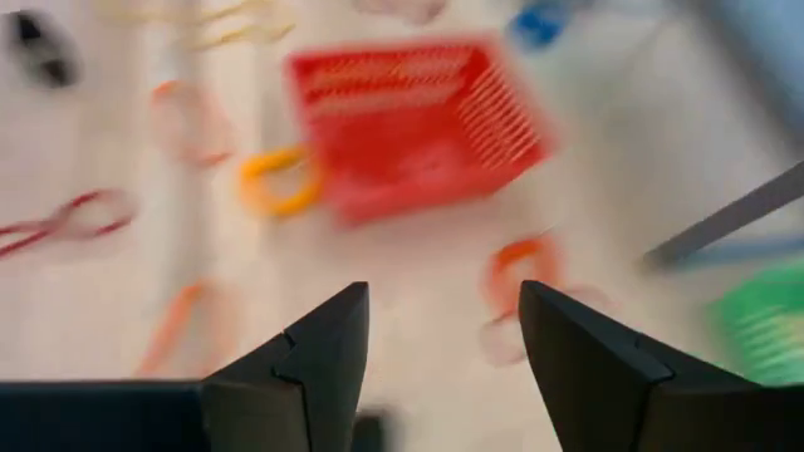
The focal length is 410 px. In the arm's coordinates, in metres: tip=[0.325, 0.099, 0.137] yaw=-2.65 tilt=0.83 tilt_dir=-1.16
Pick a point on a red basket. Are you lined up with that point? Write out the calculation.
Red basket: at (425, 136)
Going straight down, the gripper lands at: (398, 370)
Error right in the image ≈ 0.018 m
Error up in the image ≈ 0.176 m
Image right, in the arm's axes = (cos(yaw), sin(yaw)) = (cos(-2.65), sin(-2.65)) = (-0.882, -0.472)
Image up, in the arm's axes = (-sin(yaw), cos(yaw)) = (0.472, -0.882)
Move = error right * image right + error up * image up = 0.018 * (-0.882, -0.472) + 0.176 * (0.472, -0.882) = (0.067, -0.164) m
Goal = tip + move = (0.325, 0.099) + (0.067, -0.164) = (0.392, -0.065) m
Length of the move = sqrt(0.067^2 + (-0.164)^2) = 0.177 m
Lined up (within 0.02 m)? 0.177 >= 0.02, so no
